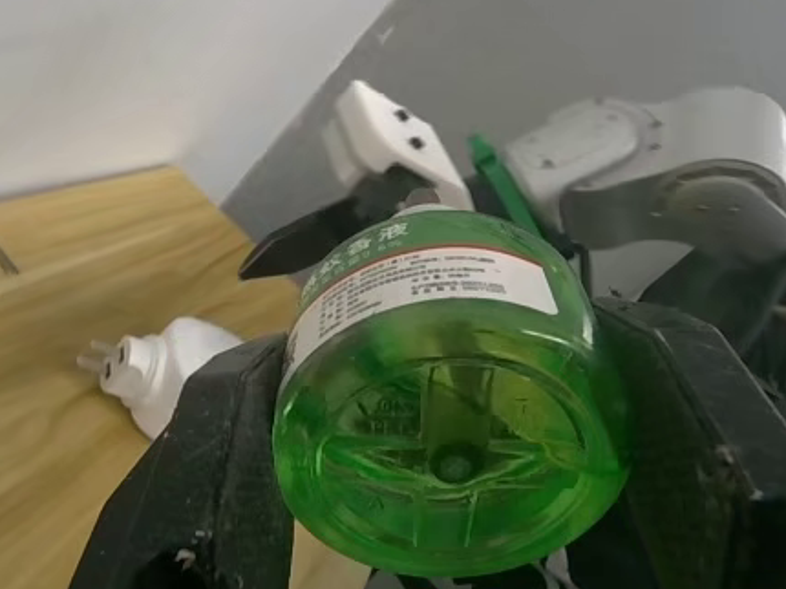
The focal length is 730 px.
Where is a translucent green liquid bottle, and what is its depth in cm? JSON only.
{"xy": [450, 416], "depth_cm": 8.5}
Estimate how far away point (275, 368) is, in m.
0.096
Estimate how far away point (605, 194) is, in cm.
29.4
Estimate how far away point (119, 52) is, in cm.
40.1
